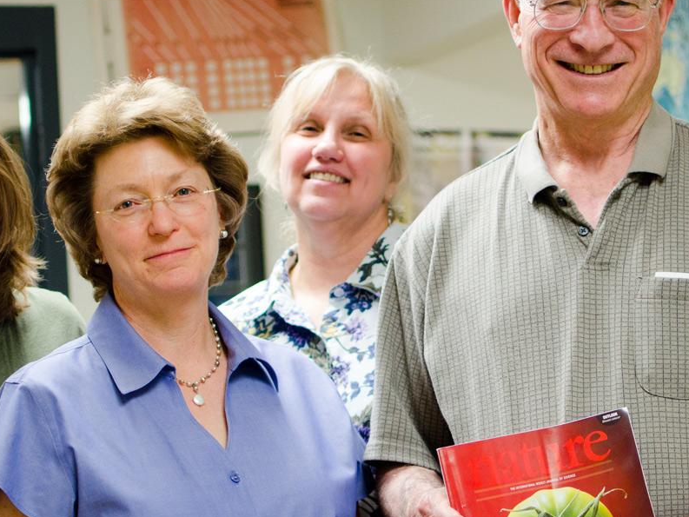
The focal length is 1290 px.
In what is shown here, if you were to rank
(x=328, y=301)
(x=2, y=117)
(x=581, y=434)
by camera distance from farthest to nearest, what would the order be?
(x=2, y=117) → (x=328, y=301) → (x=581, y=434)

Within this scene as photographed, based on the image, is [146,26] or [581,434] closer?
[581,434]

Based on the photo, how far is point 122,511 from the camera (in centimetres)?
144

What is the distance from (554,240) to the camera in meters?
1.58

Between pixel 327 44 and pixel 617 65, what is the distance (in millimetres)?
2687

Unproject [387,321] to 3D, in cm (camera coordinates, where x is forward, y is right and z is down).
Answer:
(174, 6, 9)

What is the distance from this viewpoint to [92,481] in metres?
1.44

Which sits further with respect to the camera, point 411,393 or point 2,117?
point 2,117

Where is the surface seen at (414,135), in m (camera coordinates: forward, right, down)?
(2.44, 0.13, -0.23)

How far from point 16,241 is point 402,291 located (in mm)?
566

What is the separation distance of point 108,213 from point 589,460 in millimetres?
650

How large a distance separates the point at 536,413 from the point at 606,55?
44 cm

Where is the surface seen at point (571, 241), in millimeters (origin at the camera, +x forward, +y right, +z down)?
(1569, 274, -20)

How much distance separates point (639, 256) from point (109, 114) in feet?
2.19

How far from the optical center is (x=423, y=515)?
1.51m

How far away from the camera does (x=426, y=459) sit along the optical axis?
65.4 inches

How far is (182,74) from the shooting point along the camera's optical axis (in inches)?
157

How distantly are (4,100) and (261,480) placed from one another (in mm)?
4583

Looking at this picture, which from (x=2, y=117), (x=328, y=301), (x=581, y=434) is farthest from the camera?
(x=2, y=117)

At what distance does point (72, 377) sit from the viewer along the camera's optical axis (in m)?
1.52

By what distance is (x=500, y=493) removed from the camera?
4.67ft

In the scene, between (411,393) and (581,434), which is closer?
(581,434)

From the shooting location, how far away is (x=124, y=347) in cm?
156
